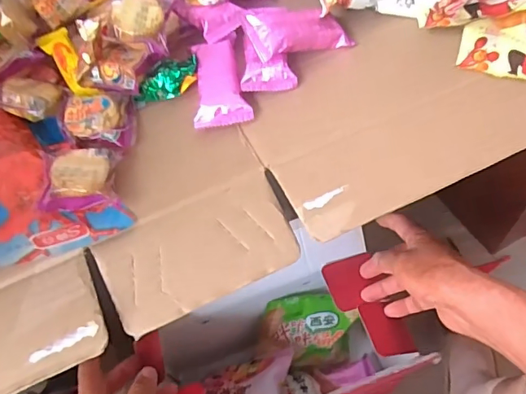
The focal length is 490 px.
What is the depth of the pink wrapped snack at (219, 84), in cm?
39.8
